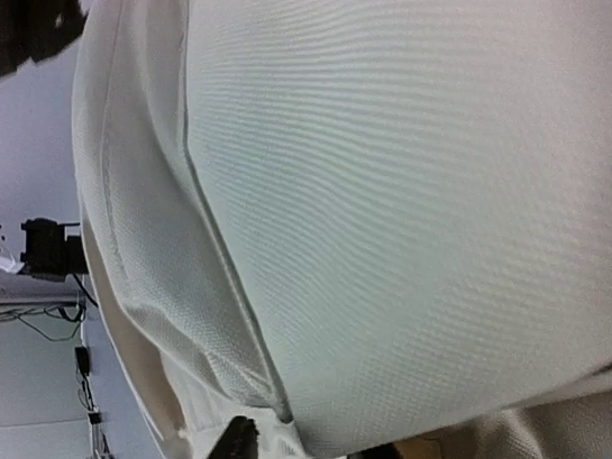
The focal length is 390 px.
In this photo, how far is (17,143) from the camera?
548 mm

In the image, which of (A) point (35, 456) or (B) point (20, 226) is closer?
(B) point (20, 226)

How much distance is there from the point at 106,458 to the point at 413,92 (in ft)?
3.135

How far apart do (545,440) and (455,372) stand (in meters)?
0.034

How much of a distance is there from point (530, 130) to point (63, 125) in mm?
729

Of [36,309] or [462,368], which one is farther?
[36,309]

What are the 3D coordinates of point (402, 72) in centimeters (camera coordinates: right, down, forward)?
(2.1, -3.4, 7.8)

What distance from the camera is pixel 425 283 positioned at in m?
0.073

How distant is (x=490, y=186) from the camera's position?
66mm

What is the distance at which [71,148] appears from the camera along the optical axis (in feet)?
2.031

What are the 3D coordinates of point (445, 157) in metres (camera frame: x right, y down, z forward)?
(0.027, -0.014, 0.072)

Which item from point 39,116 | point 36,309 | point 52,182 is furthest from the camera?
point 36,309

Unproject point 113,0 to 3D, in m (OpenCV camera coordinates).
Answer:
(-0.098, -0.118, 0.158)

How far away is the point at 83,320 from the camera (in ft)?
2.639

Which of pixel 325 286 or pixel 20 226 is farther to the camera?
pixel 20 226

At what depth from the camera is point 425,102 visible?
0.074 metres

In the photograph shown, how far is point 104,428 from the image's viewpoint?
2.268ft

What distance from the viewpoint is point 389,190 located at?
80mm

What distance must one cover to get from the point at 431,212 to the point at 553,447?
63mm

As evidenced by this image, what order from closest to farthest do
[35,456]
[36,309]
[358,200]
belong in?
[358,200] → [36,309] → [35,456]

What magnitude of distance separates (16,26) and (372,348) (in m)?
0.238

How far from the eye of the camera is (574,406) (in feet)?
0.213

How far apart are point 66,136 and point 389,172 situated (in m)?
0.708
